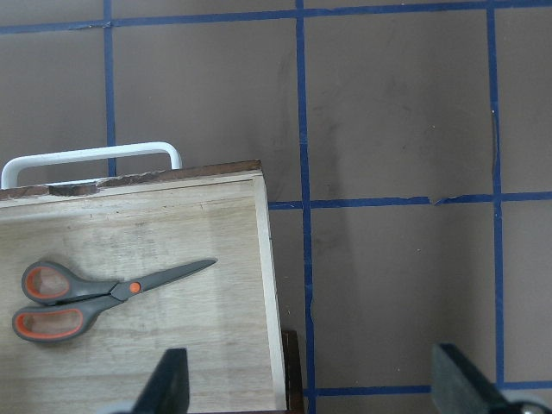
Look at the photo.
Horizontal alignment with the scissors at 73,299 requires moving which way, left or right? left
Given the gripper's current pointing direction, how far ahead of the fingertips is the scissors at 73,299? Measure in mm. around 224 millimetres
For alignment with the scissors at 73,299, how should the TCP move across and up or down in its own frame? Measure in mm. left: 211 millimetres, down: 52 millimetres
